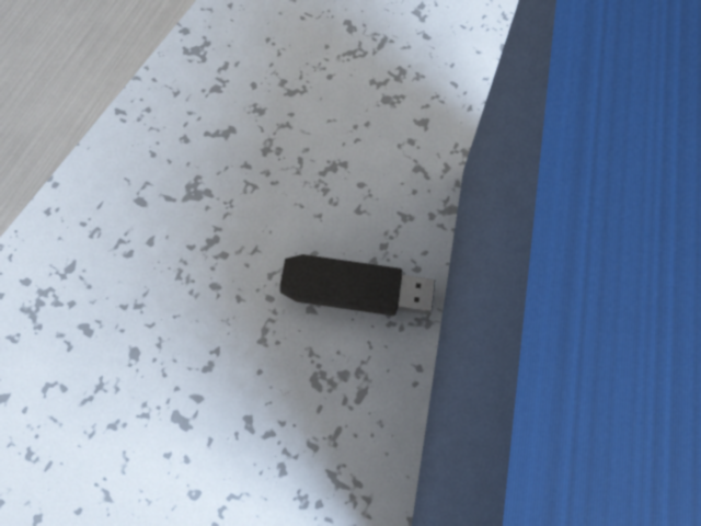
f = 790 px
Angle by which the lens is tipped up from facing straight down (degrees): 23 deg
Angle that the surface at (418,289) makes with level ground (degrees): 0 deg
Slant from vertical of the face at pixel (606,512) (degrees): 90 deg
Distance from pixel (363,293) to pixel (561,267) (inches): 6 inches
